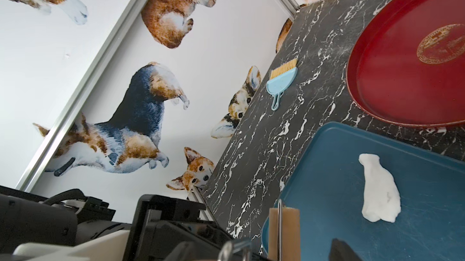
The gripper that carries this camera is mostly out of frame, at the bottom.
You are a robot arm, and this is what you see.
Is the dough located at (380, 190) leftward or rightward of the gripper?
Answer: right
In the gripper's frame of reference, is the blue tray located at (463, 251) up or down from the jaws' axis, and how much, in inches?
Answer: down by 4.9 inches
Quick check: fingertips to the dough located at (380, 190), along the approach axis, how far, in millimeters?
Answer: 176 millimeters
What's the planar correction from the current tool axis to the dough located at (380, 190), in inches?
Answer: right by 6.5 inches; down by 4.7 inches
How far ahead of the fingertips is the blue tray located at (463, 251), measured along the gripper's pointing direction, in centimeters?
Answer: 9.0 centimeters
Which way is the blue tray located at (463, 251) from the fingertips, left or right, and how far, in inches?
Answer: right by 8.4 inches
